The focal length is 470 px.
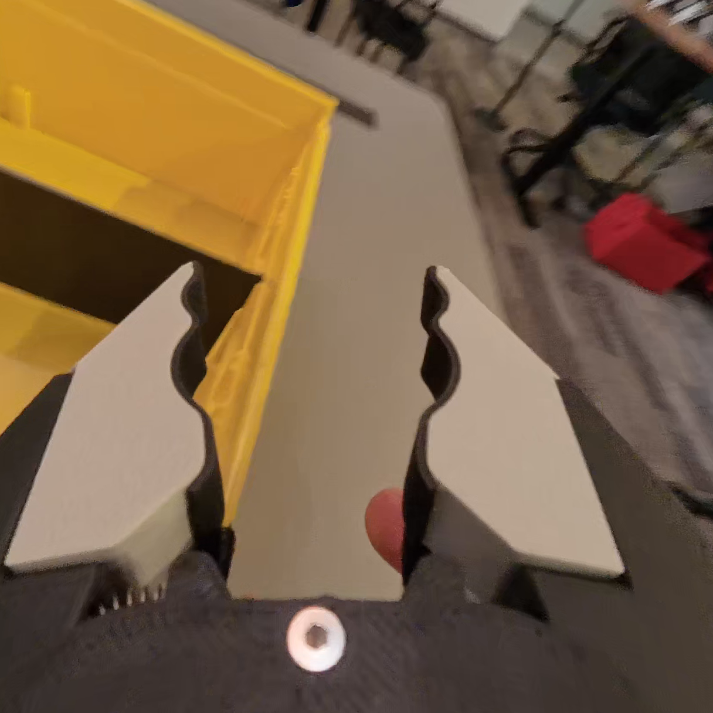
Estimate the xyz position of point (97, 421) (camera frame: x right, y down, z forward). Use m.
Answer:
(-0.045, 0.011, 0.077)

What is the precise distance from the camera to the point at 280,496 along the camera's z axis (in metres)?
0.237

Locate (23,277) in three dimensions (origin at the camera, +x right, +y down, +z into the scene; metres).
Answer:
(-0.164, -0.040, 0.213)

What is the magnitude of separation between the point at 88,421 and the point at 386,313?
0.938 ft

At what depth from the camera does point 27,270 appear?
208 millimetres

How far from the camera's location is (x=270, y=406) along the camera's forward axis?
26.1cm

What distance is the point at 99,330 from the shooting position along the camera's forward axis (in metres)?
0.234

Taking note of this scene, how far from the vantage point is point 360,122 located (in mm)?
516

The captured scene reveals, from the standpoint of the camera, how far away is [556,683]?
5.2 cm

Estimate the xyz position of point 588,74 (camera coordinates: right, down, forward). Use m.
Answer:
(1.165, -1.465, 2.418)

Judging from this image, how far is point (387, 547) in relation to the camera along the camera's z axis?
0.195m

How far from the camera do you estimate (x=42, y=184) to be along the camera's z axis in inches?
6.76

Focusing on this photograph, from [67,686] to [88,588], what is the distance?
12 millimetres

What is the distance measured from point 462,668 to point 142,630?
0.033m

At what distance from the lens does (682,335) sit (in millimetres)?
2380

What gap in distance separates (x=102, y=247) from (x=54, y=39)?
0.159 m
